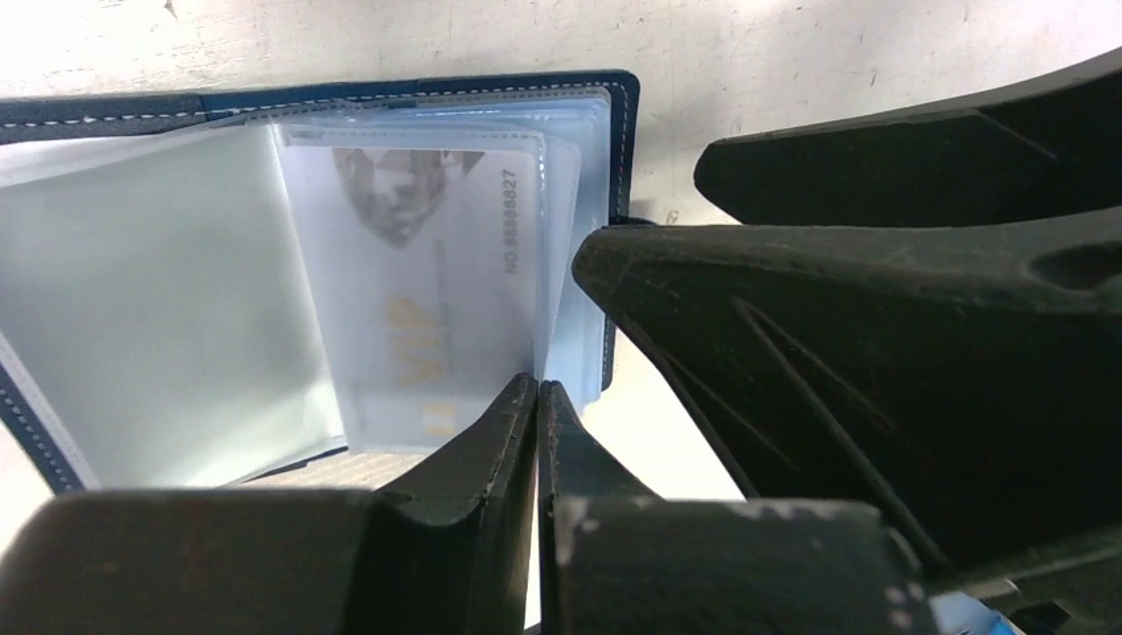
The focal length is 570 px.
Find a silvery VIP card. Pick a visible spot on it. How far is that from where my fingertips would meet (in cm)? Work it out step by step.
Where the fingertips would meet: pixel (538, 389), depth ≈ 14.9 cm
Silvery VIP card: pixel (414, 217), depth ≈ 13.3 cm
Ahead = object depth − fingertip depth = 13.3 − 14.9 = -1.6 cm
Right of the fingertips ≈ -2.8 cm
Down from the fingertips ≈ -4.2 cm
Distance = √(ahead² + right² + down²) = √((-1.6)² + (-2.8)² + (-4.2)²) = 5.3 cm
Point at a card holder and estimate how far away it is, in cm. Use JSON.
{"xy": [36, 119], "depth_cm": 10.8}
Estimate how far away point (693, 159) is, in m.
0.174
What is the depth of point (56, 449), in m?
0.133
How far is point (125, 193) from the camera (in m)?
0.117
